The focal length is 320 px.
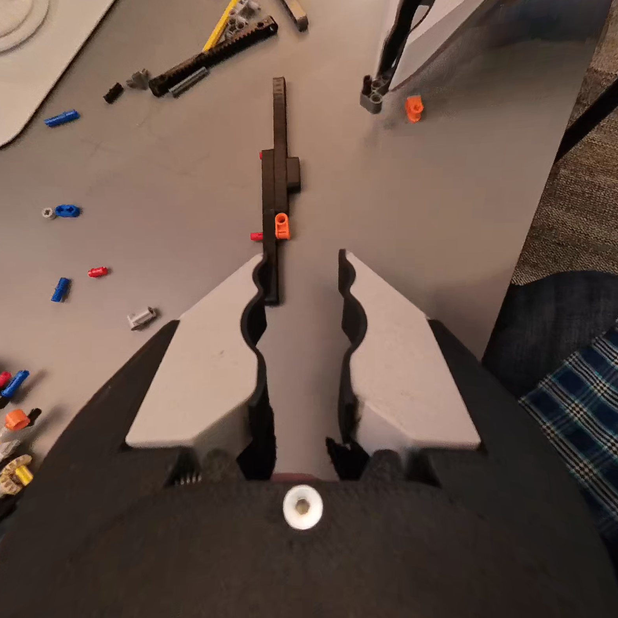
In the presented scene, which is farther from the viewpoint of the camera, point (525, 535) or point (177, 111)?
point (177, 111)

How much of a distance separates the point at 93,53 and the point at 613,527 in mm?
447

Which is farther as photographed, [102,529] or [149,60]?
[149,60]

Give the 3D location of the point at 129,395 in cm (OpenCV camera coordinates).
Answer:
(-4.0, 1.9, 7.2)

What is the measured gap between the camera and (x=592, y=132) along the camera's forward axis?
898 millimetres

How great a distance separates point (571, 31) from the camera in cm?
19.8

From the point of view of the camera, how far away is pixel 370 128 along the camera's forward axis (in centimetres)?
20.0

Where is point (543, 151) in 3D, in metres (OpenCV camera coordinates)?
(0.141, -0.095, 0.186)

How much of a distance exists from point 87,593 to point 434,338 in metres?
0.082

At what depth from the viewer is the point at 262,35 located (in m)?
0.217

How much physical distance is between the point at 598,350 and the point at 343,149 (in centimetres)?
19.1

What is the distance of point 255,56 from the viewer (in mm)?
219

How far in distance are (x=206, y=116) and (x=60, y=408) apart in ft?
0.688

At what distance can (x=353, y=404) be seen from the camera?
0.236 ft

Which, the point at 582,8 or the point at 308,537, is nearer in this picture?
the point at 308,537

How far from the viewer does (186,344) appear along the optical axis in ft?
0.279

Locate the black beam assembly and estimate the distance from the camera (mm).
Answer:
[277,177], 192 mm

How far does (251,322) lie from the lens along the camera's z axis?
0.328ft
